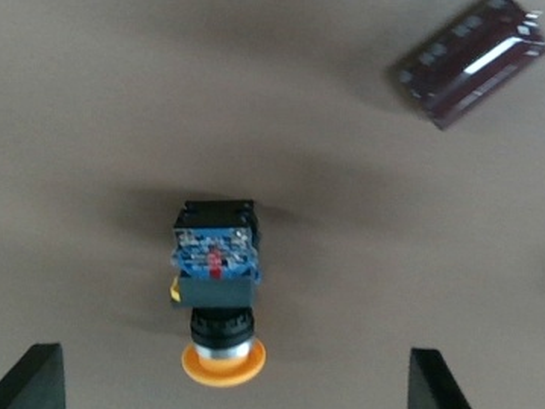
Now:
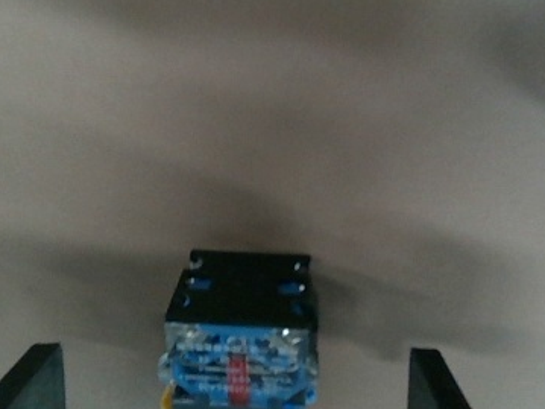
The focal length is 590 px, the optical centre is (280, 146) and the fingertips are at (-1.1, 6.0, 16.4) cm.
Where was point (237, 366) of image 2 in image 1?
[213, 253]
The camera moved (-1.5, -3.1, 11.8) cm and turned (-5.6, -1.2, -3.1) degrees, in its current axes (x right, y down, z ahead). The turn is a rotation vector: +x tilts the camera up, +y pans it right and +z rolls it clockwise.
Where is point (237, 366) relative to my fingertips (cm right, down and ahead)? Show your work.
In image 1: (213, 253)
Lens distortion: small
Corrected for the turn = (213, 253) rotated by (5.6, 1.2, 3.1) degrees = (222, 191)
Parallax in y = 191 - 366 = -175 px
Pixels from centre = 191 - 146 = 45 px
Depth = (focal length * move down - pixels from centre * move ahead) / parallax = (590 * (-3.1) - 45 * 11.8) / (-175) = (-1829 - 531) / (-175) = -2360 / (-175) = 13.5 cm
Right of the camera = (x - centre x) * depth / focal length = (237 - 280) * 13.5 / 590 = -1.0 cm
Down from the camera = (y - centre y) * depth / focal length = (366 - 146) * 13.5 / 590 = 5.0 cm
Offset = (right, down, depth) - fingertips = (-1.0, 5.0, 13.5) - (-1.1, 6.0, 16.4) = (0.1, -1.0, -2.9) cm
Between the fingers? maybe
